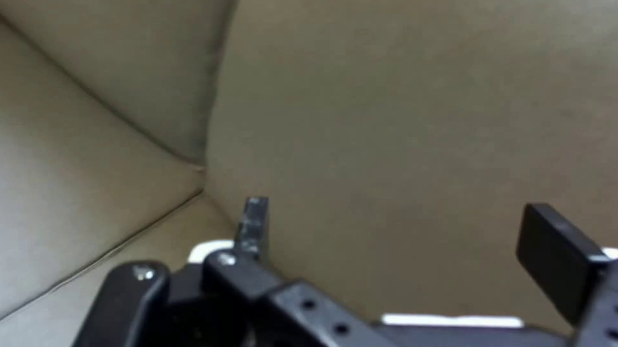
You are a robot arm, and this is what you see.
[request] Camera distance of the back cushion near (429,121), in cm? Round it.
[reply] about 35 centimeters
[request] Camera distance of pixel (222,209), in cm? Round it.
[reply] about 57 centimeters
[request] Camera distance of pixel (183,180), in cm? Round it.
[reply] about 59 centimeters
